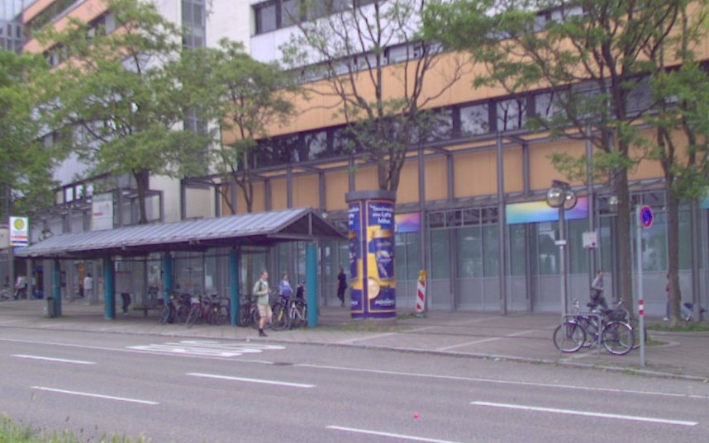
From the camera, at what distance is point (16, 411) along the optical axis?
1010 centimetres

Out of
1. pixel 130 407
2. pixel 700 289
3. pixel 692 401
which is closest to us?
pixel 130 407

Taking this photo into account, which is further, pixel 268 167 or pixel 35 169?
pixel 268 167

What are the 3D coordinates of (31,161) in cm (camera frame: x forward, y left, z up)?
(4020, 1549, 279)

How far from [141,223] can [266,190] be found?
5987 mm

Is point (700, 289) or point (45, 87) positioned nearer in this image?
point (700, 289)

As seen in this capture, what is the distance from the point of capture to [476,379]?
14859 millimetres

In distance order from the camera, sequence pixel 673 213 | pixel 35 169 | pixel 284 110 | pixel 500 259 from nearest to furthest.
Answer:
pixel 673 213, pixel 500 259, pixel 284 110, pixel 35 169

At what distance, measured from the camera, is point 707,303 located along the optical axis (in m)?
27.7

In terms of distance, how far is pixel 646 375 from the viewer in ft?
47.6

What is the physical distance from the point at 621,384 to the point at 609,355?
12.9 ft

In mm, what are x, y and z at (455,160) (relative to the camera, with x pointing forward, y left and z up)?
(33646, -4151, 2415)

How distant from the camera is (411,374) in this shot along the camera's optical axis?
15724 mm

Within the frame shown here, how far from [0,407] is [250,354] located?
1009 centimetres

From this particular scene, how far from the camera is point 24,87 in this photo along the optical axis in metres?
41.6

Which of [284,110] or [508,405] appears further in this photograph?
[284,110]

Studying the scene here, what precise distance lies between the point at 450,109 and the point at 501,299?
8.82m

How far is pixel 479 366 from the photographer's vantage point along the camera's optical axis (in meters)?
16.6

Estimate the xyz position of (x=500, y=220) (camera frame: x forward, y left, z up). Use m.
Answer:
(29.57, -5.25, 0.01)

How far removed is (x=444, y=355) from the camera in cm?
1870

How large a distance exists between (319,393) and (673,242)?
19.9m

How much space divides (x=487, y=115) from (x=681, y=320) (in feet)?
50.3

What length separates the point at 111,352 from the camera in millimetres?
21075
